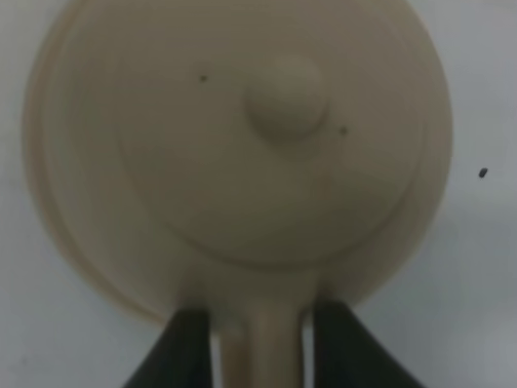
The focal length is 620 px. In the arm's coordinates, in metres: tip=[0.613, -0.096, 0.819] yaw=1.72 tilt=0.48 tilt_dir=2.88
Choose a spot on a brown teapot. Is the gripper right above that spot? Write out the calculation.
Brown teapot: at (241, 122)
Where the gripper would land: (211, 302)
Gap right in the image ~ 0.010 m
Gap up in the image ~ 0.045 m
Image right, in the arm's axes = (cos(yaw), sin(yaw)) = (cos(1.72), sin(1.72)) = (-0.149, 0.989)
Image up, in the arm's axes = (-sin(yaw), cos(yaw)) = (-0.989, -0.149)
Move = gap right * image right + gap up * image up = 0.010 * (-0.149, 0.989) + 0.045 * (-0.989, -0.149) = (-0.046, 0.003) m
Target = tip + move = (0.613, -0.096) + (-0.046, 0.003) = (0.567, -0.093) m
Distance to move = sqrt((-0.046)**2 + 0.003**2) = 0.046 m
Lined up (within 0.02 m)? 0.046 >= 0.02, so no
